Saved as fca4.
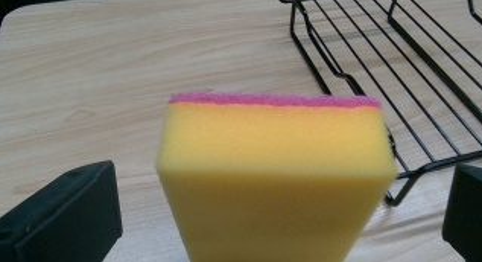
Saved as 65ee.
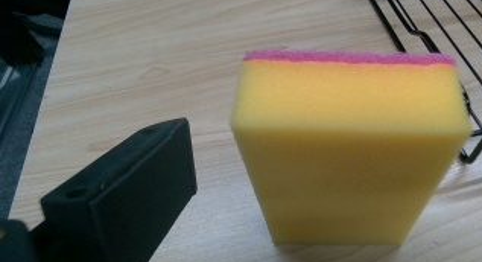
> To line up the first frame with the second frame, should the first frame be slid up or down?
up
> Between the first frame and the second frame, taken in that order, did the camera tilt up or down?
down
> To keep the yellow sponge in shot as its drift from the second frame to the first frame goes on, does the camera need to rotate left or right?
left
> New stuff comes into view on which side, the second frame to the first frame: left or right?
right
